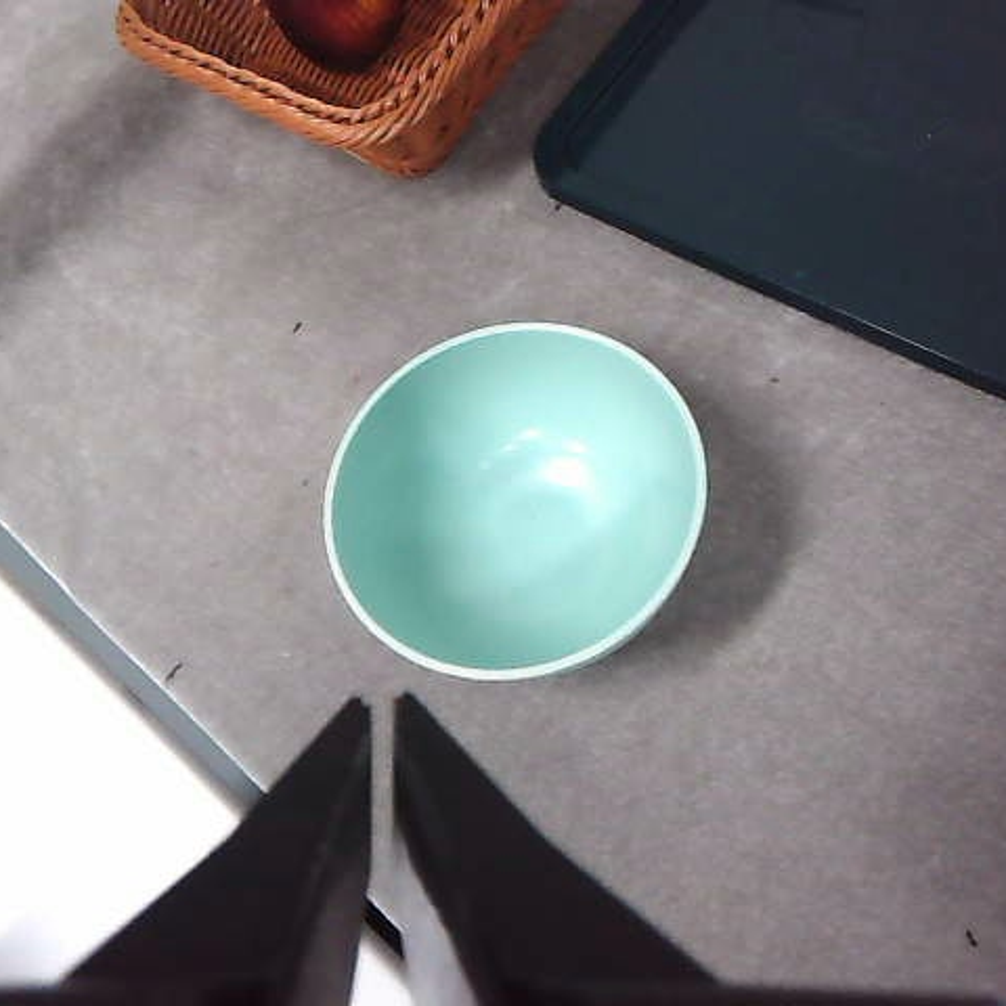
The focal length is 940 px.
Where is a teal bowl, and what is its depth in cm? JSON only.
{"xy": [516, 497], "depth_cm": 35.0}
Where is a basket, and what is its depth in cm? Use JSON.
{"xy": [399, 114], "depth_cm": 36.3}
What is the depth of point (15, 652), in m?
0.404
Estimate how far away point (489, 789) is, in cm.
9.5
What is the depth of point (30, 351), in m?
0.470
